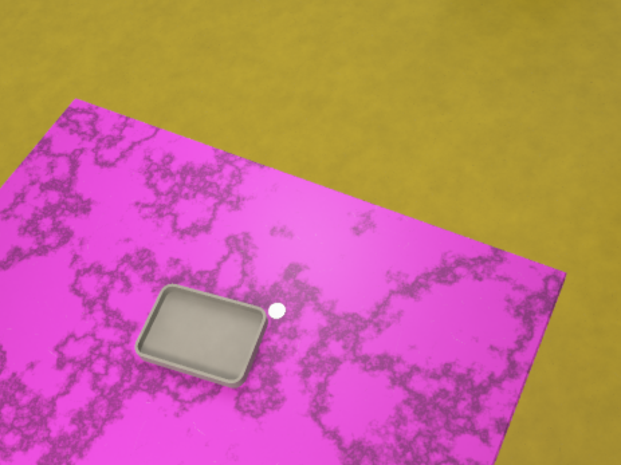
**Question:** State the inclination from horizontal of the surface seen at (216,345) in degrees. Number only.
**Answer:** 0

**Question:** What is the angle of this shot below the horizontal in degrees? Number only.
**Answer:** 58

